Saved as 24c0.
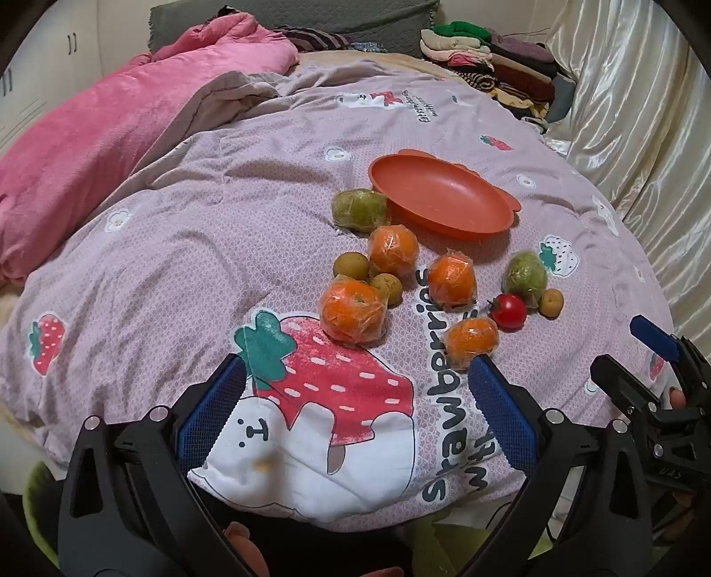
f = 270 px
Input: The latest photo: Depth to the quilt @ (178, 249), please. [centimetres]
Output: 18.5 cm.
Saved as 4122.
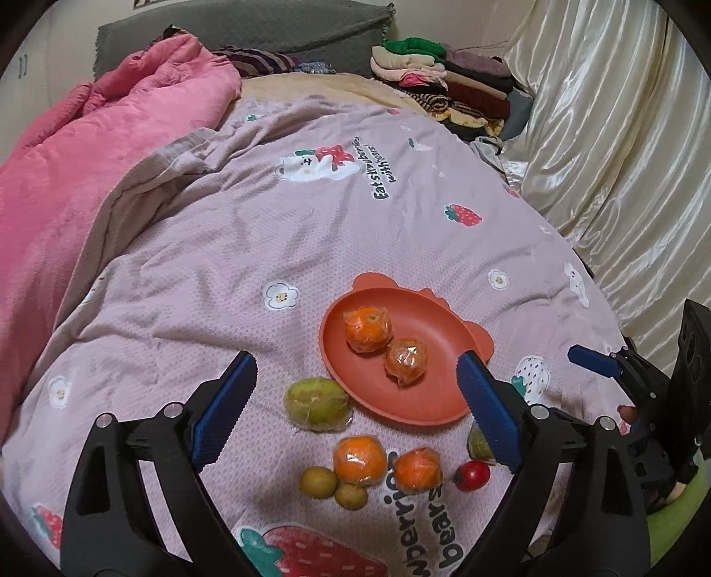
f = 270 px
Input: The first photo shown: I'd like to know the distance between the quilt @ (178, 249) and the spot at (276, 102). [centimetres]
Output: 35.7 cm.
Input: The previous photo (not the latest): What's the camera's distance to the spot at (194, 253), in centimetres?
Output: 18.7 cm.
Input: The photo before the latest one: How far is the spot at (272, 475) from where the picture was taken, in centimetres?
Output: 12.4 cm.
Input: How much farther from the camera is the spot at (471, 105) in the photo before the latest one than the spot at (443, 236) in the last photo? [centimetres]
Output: 20.7 cm.
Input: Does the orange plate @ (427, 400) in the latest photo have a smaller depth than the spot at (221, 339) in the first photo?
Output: Nope.
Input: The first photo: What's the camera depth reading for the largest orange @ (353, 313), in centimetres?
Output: 16.4 cm.
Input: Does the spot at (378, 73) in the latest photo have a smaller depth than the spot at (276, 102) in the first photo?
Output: Nope.
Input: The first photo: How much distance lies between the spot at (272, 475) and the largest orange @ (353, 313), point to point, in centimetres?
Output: 11.1 cm.
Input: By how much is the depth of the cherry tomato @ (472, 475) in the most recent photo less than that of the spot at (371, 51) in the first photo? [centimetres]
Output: 110.5 cm.
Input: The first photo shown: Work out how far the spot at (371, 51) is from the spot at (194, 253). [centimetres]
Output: 184.0 cm.
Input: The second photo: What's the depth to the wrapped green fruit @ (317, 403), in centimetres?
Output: 18.0 cm.
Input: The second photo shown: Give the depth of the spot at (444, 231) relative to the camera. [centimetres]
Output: 37.8 cm.
